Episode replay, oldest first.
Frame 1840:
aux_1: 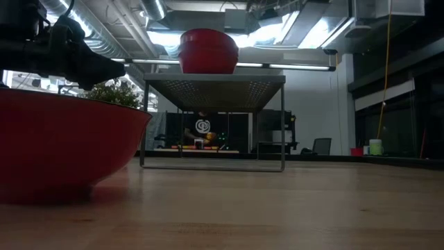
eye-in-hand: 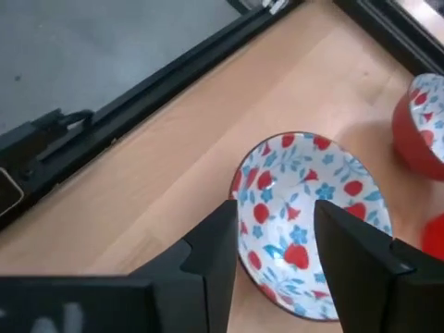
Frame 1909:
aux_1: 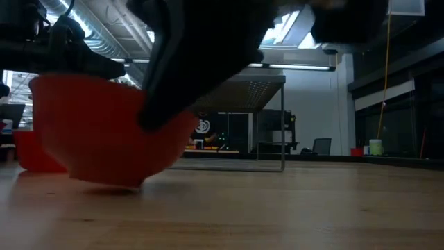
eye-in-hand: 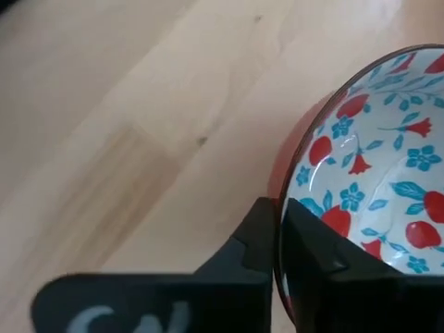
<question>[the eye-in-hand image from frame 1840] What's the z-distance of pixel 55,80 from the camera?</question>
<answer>~1.067 m</answer>
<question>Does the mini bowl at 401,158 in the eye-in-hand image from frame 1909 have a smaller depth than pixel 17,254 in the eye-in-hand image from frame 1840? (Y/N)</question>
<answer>Y</answer>
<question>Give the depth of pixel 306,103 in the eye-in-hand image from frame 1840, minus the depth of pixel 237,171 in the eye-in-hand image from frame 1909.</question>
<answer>0.148 m</answer>
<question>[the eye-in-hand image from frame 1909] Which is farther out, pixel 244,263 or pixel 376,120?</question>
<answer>pixel 376,120</answer>
